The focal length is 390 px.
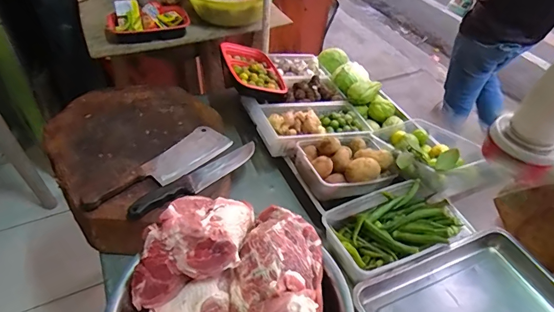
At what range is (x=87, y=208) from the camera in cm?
74.3

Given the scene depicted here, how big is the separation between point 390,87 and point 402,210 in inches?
71.96

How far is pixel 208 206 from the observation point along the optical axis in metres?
0.654

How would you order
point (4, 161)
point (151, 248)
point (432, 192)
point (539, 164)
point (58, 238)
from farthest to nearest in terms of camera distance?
point (4, 161)
point (58, 238)
point (432, 192)
point (151, 248)
point (539, 164)

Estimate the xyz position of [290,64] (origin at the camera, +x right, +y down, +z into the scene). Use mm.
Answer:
(39, -273, 1167)

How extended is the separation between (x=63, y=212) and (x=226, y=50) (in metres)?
1.042

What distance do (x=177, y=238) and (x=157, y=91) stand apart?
0.536 meters

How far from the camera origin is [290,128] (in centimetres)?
93.4

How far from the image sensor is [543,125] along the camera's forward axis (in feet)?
1.427

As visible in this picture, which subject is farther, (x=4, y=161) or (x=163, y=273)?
(x=4, y=161)

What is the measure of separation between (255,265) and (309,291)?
0.099 m

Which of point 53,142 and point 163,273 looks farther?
point 53,142

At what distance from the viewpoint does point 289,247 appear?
648 mm

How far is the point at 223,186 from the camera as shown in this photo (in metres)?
0.834

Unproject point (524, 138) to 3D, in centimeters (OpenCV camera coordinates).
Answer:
(28.8, -2.1, 45.4)

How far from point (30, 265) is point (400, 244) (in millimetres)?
1432

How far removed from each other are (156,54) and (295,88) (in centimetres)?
42.6

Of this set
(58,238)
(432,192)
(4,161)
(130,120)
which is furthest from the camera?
(4,161)

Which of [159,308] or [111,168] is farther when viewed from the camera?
[111,168]

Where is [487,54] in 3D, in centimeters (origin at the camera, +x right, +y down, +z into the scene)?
(84.7, -40.8, 156.6)

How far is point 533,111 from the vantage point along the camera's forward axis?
17.05 inches

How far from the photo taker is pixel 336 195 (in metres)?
0.860

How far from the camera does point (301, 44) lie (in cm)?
184.8
